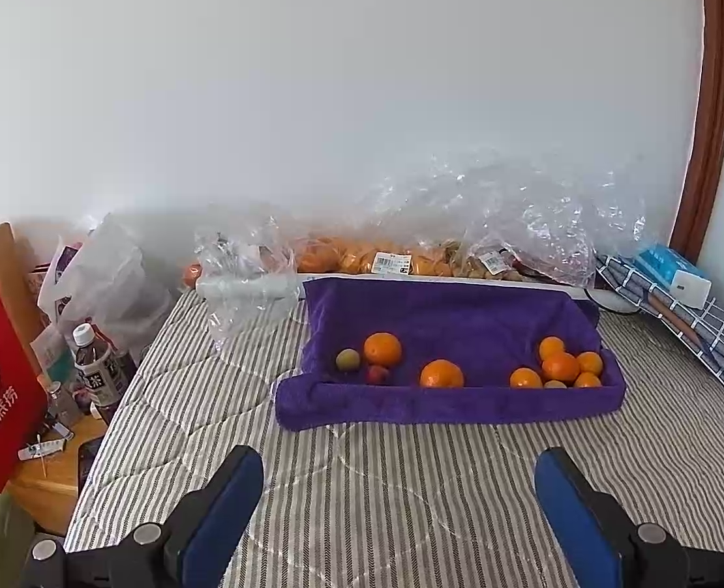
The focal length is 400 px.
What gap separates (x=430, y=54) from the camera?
0.544 m

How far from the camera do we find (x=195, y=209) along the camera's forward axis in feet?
2.144

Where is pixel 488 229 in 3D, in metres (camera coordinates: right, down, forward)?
(0.195, -0.105, 0.601)

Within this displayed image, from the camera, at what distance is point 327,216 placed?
66.3cm

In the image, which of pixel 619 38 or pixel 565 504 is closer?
pixel 565 504

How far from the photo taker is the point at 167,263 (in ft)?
2.289

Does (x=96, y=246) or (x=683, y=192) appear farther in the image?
(x=683, y=192)

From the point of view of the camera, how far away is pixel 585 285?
1.690ft

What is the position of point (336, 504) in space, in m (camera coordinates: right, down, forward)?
(-0.023, 0.166, 0.286)

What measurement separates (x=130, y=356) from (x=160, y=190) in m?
0.289

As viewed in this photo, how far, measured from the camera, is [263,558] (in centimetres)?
24.0

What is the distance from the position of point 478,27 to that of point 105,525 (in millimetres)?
786

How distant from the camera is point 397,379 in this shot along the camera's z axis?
40.9 cm

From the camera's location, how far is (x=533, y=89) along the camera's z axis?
56.4 cm

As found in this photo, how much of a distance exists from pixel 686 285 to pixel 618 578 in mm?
649

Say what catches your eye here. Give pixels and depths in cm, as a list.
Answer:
- small red fruit (377,373): 39.2 cm
- greenish fruit (347,358): 41.4 cm
- oranges (561,367): 37.4 cm
- purple towel-lined tray (458,317): 50.7 cm

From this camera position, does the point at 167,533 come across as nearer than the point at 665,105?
Yes

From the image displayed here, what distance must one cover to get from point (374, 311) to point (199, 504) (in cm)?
42.9
